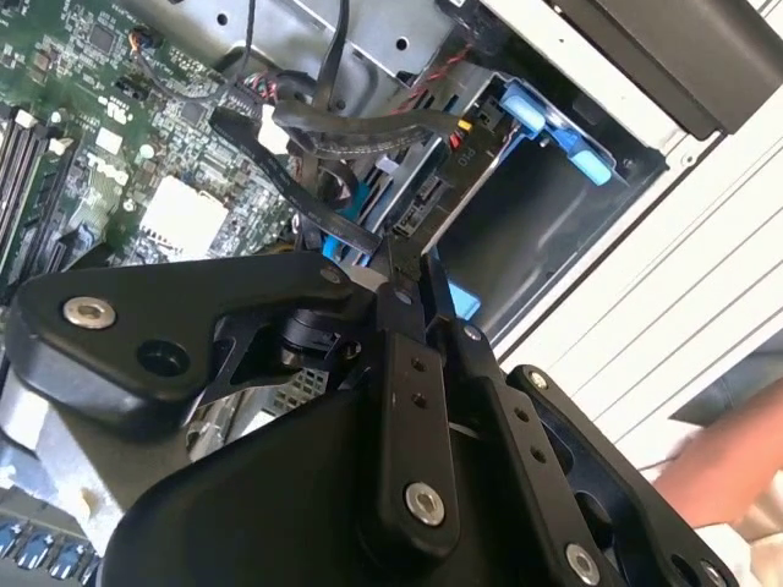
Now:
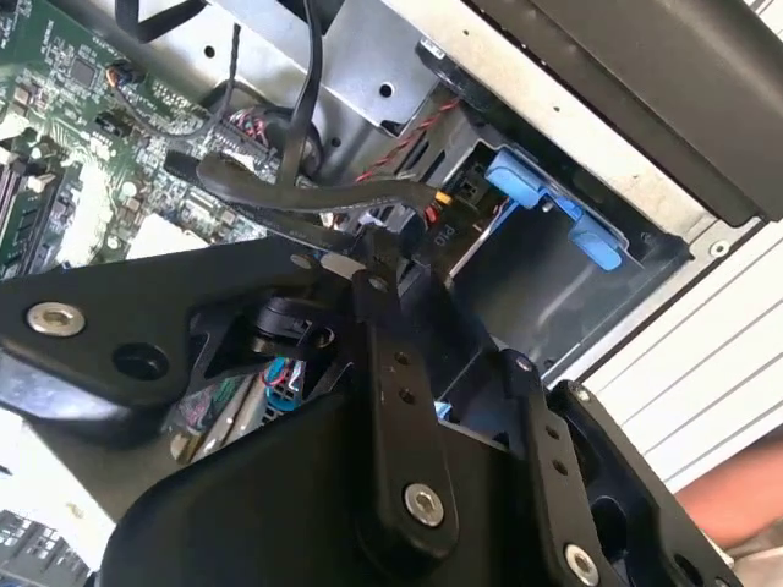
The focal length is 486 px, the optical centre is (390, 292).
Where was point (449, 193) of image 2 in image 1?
[470, 121]
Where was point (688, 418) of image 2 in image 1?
[660, 361]
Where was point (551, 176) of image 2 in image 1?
[552, 105]
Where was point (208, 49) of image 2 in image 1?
[221, 17]
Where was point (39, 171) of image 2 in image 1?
[59, 135]
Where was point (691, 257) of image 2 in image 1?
[667, 167]
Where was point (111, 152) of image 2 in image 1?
[128, 116]
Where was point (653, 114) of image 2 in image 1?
[637, 44]
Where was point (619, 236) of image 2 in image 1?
[608, 157]
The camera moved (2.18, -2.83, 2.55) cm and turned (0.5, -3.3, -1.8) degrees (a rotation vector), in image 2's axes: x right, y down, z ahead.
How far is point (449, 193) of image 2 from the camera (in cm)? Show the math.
In image 1: (470, 121)
Lens distortion: small
With the camera's turn undone = (470, 121) rotated by (-0.5, 3.3, 1.8) degrees = (504, 127)
Disparity in y = 127 − 193 = -66 px
Pixels from centre = 127 − 292 = -165 px
Depth = (focal length × move down − pixels from centre × move ahead) / disparity = (486 × (-2.83) − (-165) × 2.55) / (-66) = (-1375.38 − (-420.75)) / (-66) = -954.63 / (-66) = 14.5 cm
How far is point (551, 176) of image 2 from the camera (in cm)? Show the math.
In image 1: (552, 105)
Lens distortion: small
With the camera's turn undone = (552, 105) rotated by (-0.5, 3.3, 1.8) degrees = (589, 112)
Disparity in y = 112 − 176 = -64 px
Pixels from centre = 112 − 292 = -180 px
Depth = (focal length × move down − pixels from centre × move ahead) / disparity = (486 × (-2.83) − (-180) × 2.55) / (-64) = (-1375.38 − (-459)) / (-64) = -916.38 / (-64) = 14.3 cm
